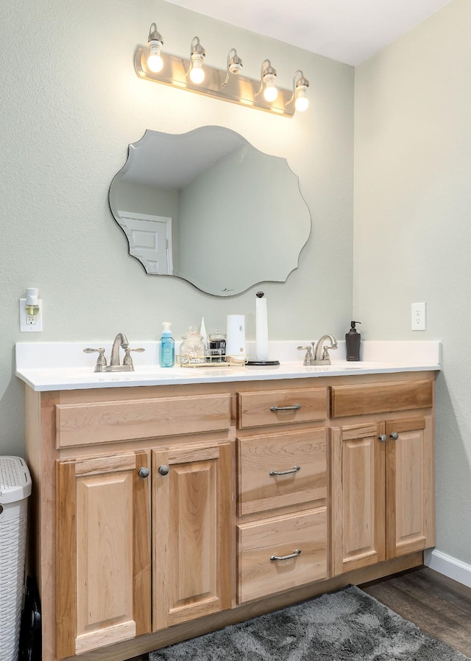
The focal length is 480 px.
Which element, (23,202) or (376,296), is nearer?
(23,202)

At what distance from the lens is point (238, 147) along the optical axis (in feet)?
6.99

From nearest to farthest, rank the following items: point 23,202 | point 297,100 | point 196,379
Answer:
point 196,379 → point 23,202 → point 297,100

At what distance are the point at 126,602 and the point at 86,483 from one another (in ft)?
1.17

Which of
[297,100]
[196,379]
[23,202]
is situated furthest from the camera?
[297,100]

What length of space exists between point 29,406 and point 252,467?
29.5 inches

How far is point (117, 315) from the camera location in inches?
73.4

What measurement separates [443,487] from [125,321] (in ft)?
4.75

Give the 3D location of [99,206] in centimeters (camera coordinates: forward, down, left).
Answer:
(183, -47, 52)

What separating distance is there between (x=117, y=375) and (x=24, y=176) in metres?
0.78

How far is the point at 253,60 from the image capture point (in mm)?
2162

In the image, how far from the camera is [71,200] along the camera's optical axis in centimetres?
178

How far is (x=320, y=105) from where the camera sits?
7.70 ft

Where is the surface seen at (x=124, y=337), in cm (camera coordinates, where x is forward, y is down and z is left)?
(177, 2, 41)

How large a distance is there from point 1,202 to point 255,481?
127 centimetres

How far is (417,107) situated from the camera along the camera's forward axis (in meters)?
2.10

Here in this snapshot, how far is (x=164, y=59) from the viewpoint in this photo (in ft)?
6.36

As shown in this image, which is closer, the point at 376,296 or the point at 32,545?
the point at 32,545

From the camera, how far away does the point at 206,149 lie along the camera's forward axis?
2049 millimetres

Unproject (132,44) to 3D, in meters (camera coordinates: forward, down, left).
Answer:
(1.89, -1.12, 0.40)

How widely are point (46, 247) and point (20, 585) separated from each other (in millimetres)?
1084

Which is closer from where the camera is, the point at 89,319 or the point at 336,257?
the point at 89,319

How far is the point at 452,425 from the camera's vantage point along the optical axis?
6.35ft
